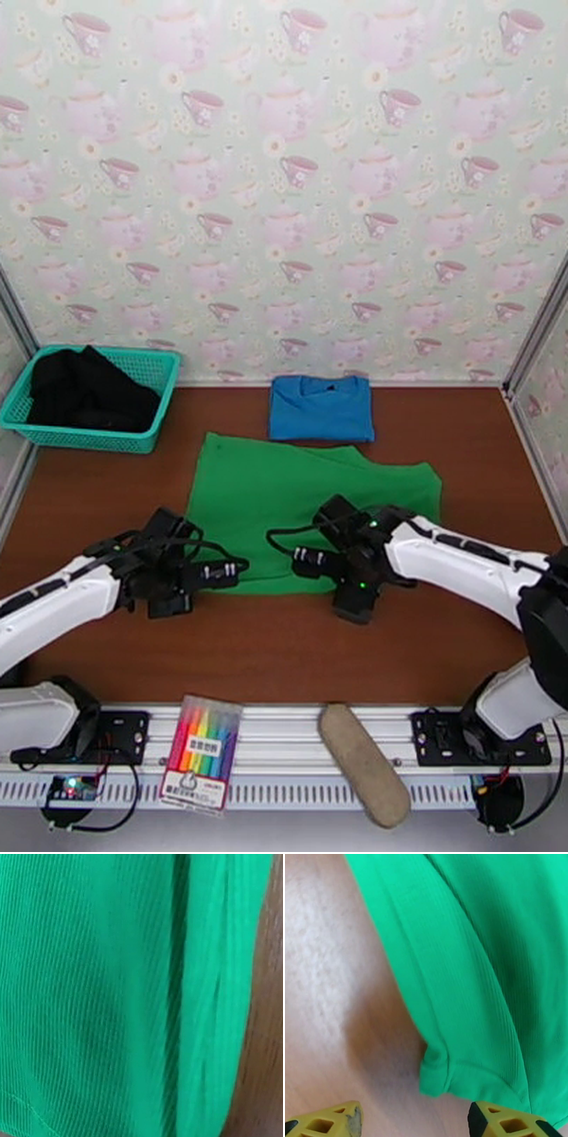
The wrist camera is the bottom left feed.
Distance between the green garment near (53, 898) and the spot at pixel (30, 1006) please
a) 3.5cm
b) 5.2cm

a

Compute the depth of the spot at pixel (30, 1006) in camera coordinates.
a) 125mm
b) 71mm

a

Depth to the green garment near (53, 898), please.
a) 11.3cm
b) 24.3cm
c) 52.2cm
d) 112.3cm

a

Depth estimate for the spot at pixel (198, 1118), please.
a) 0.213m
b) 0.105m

b

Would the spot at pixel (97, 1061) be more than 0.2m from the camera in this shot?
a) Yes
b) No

b

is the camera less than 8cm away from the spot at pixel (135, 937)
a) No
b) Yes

a

